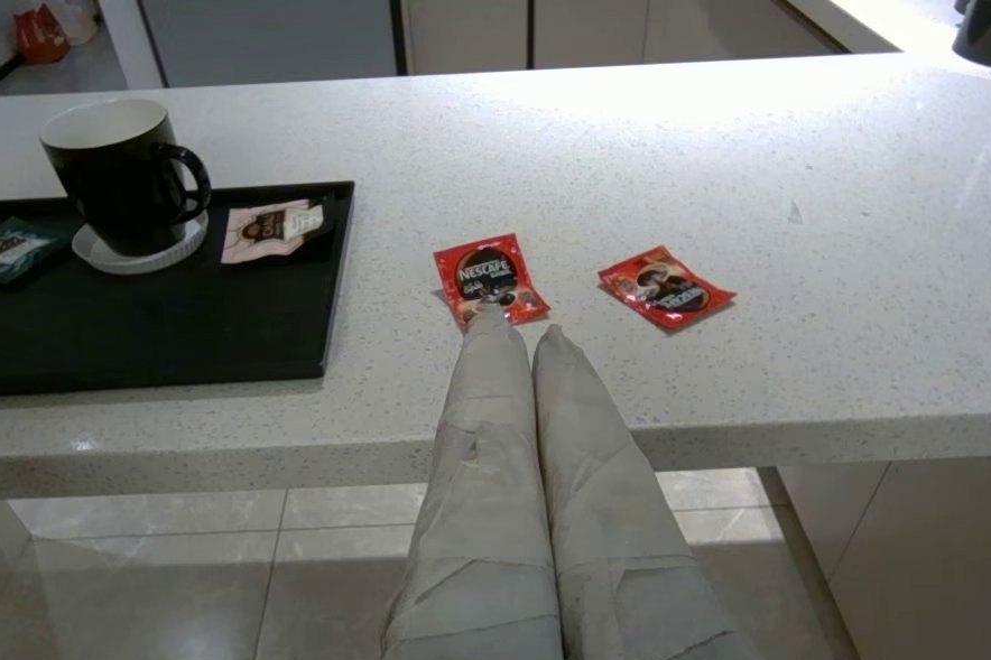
What would the coordinates of the teal packet be in the camera's reference frame (x right, y down, z forward), in meters?

(-0.368, -0.130, 0.580)

Using the camera axes x right, y down, z forward, what are the x, y, z coordinates of the mug in meters?

(-0.260, -0.188, 0.512)

